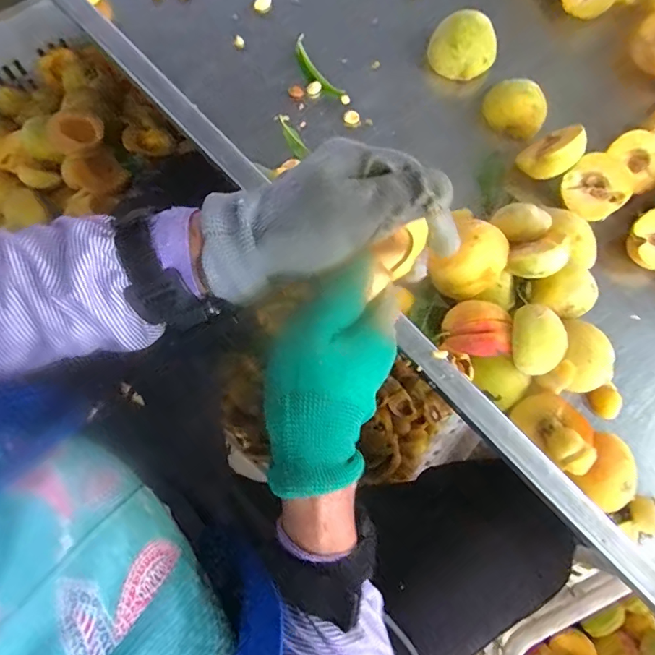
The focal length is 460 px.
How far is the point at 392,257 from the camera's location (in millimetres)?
279

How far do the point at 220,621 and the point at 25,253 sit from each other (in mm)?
229

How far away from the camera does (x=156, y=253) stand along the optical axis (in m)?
0.255

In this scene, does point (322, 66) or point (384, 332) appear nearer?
point (384, 332)

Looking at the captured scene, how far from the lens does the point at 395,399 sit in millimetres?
613

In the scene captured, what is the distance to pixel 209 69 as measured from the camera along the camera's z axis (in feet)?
1.557

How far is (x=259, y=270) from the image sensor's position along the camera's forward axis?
0.260m

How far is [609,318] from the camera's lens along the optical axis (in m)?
0.431

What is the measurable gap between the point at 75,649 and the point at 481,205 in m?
0.445

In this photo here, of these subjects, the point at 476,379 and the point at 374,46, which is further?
the point at 374,46

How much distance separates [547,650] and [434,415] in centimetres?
41.6

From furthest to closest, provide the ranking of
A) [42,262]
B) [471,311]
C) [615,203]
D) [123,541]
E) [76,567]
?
[615,203]
[471,311]
[42,262]
[123,541]
[76,567]

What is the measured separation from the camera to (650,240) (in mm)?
420

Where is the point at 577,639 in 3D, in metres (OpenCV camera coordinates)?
(0.373, 0.465, 0.689)

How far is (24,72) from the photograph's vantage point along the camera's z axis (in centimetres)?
67.6

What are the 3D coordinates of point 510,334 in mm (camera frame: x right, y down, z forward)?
(141, 5, 358)

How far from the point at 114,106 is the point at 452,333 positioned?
1.682 feet

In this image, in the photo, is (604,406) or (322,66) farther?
(322,66)

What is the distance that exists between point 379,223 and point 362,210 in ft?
0.035

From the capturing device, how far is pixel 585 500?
33.5 centimetres

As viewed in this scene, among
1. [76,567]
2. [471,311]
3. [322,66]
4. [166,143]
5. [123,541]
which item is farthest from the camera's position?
[166,143]

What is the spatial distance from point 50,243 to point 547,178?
1.365 ft

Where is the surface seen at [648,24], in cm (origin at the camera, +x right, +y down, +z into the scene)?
(34.1, -32.2, 49.0)
